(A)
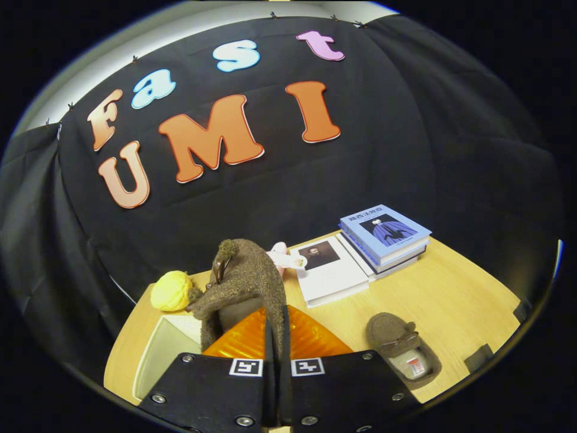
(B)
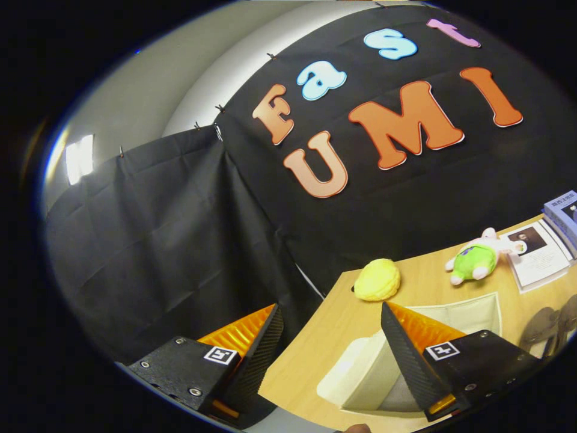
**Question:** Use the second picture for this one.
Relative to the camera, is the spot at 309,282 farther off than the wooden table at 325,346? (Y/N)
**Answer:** Y

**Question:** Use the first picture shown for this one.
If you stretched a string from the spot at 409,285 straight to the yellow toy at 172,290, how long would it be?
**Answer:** It's about 64.9 centimetres.

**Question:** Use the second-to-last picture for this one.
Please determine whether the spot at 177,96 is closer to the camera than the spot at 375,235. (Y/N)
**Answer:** N

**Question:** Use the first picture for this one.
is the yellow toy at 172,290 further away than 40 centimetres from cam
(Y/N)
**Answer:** Y

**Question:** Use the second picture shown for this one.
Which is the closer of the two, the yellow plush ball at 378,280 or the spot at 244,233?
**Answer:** The yellow plush ball at 378,280, by the look of it.

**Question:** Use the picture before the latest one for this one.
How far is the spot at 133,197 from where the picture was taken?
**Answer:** 64.7 centimetres from the camera.

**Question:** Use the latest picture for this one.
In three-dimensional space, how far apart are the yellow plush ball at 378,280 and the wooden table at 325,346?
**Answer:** Around 30.5 centimetres.

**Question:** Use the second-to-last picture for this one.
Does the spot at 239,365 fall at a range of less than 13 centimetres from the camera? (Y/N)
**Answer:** Y

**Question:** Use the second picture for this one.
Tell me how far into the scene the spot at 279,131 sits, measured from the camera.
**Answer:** Maybe 88.1 centimetres.

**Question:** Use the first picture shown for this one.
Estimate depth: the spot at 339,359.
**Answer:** Approximately 6.1 centimetres.

